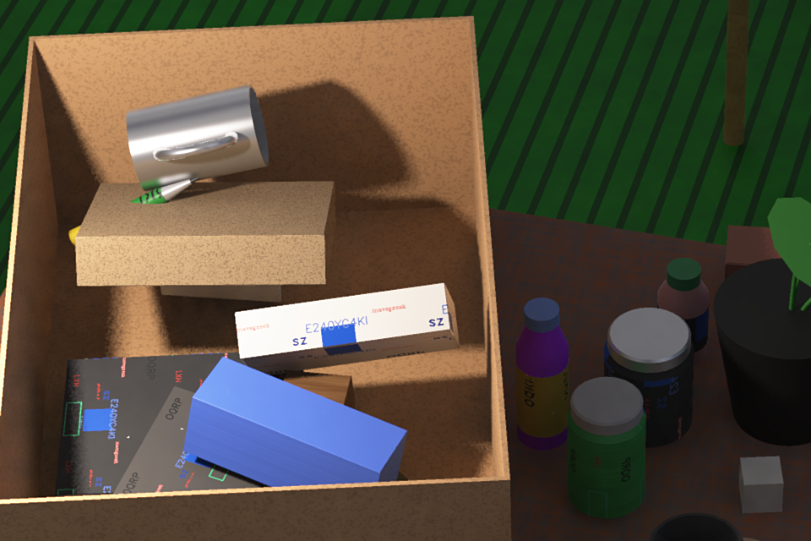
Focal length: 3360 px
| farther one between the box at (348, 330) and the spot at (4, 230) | spot at (4, 230) |
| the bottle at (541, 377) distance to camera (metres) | 2.86 |
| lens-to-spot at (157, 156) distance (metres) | 2.90 |
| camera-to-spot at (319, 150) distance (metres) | 3.11 |
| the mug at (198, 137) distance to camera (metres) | 2.92 |
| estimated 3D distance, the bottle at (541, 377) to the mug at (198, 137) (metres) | 0.37 |
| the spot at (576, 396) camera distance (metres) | 2.80 |
